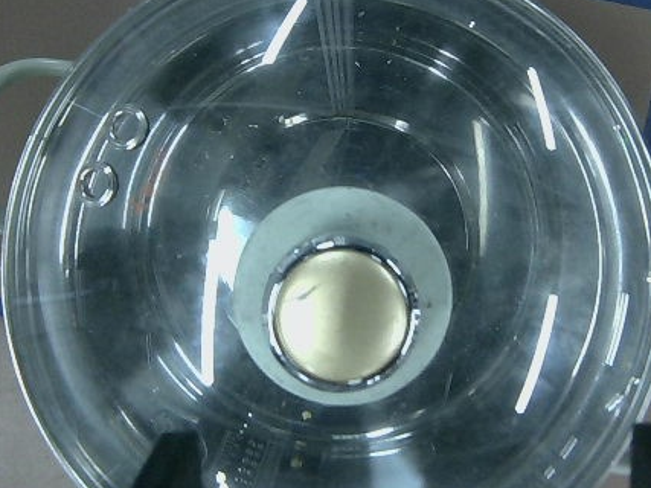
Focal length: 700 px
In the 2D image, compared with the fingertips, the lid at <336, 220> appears higher.
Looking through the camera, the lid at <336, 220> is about 216 mm away.
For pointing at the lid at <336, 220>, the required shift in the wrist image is up.
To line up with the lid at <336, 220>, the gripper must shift left.
